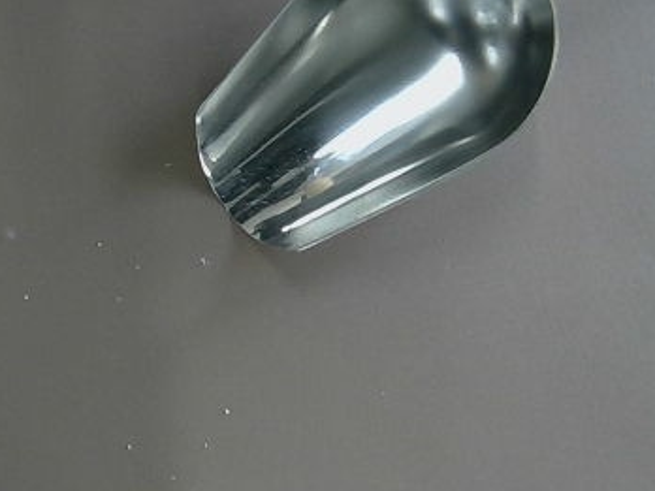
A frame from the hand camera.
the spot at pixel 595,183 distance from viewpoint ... 14 inches.
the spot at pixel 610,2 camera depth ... 15 inches.
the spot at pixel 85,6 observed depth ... 14 inches.
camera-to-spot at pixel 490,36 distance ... 13 inches.
